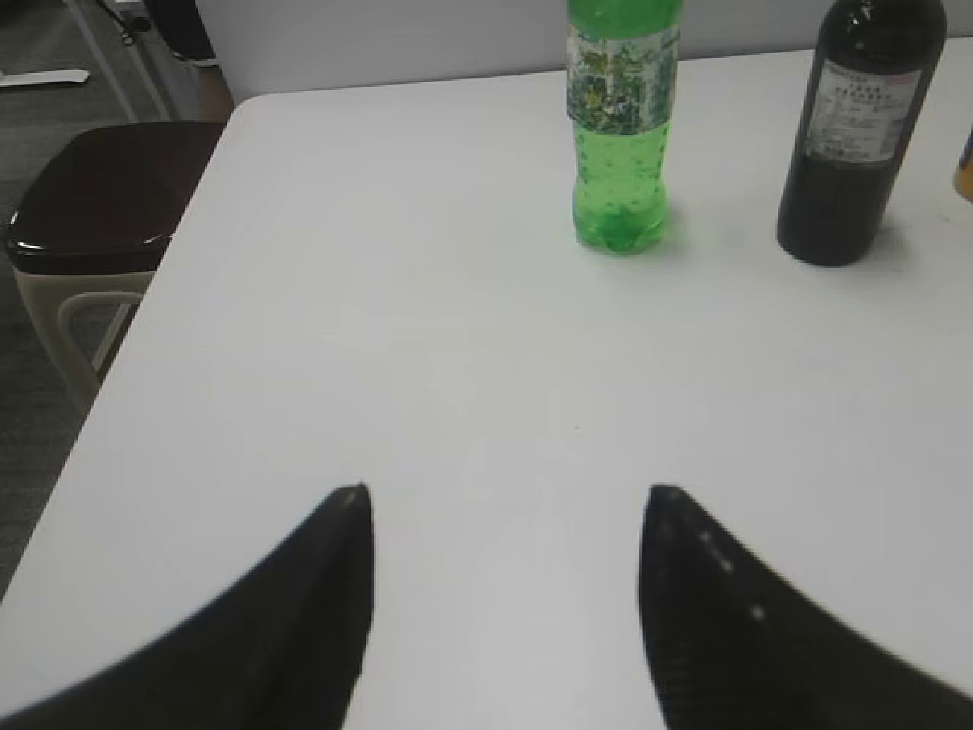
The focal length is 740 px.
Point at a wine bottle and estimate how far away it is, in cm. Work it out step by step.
Pixel: (879, 46)
Edge pixels: (805, 107), (908, 143)
Apparent size = √((908 − 805)² + (143 − 107)²) = 109 px
Physical size ≈ 5.3 cm
Depth = focal length × physical size / apparent size = 740 × 5.3 / 109 = 36.0 cm
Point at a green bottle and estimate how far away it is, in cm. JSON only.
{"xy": [624, 41], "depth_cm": 35.3}
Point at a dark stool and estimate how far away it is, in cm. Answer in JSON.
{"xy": [88, 231], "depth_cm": 72.7}
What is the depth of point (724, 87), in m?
0.56
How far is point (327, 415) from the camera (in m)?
0.39
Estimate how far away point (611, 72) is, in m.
0.36
